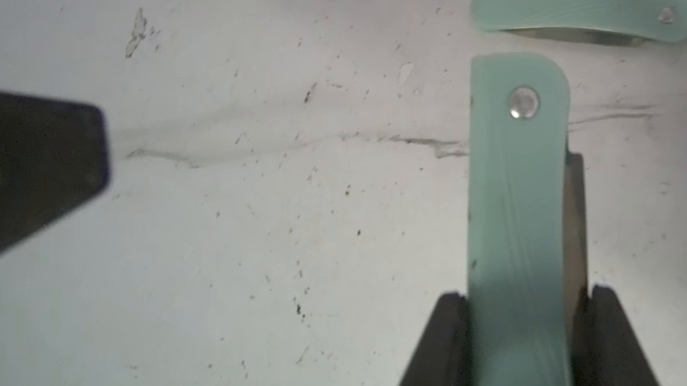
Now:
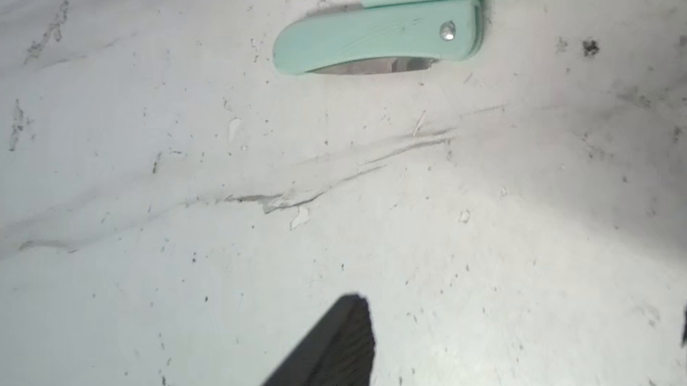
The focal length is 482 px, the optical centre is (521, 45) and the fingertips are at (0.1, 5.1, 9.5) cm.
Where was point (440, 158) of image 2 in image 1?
[639, 131]
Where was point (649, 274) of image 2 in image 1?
out of view
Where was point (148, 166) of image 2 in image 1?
[299, 94]
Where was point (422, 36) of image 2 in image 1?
[637, 16]
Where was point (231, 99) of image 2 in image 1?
[405, 43]
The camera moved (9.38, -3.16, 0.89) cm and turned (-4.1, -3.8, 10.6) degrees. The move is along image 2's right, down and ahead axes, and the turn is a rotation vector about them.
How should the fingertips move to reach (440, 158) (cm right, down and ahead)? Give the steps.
Same point in image 1: (639, 131)
Lens distortion: small
Corrected for the turn = (639, 131) rotated by (4.1, 3.8, -10.6) degrees = (683, 71)
Disparity in x = 683 − 440 = 243 px
Pixels from centre = 683 − 521 = 162 px
Depth = (focal length × move right − pixels from centre × move ahead) ÷ disparity = (482 × 9.38 − 162 × 0.89) ÷ 243 = (4521.16 − 144.18) ÷ 243 = 4376.98 ÷ 243 = 18.0 cm
Right of the camera ≈ -3.0 cm
Down from the camera ≈ 3.9 cm
Offset = (right, down, depth) − fingertips = (-3.0, 3.9, 18.0) − (0.1, 5.1, 9.5) = (-3.1, -1.2, 8.5) cm
Between the fingers? no
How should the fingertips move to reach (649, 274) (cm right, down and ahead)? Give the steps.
Same point in image 1: out of view, so can't triangulate
Estimated depth ≈ 14.9 cm
Right of the camera ≈ 4.0 cm
Down from the camera ≈ 6.6 cm
Offset = (right, down, depth) − fingertips = (4.0, 6.6, 14.9) − (0.1, 5.1, 9.5) = (3.9, 1.5, 5.4) cm
Between the fingers? no
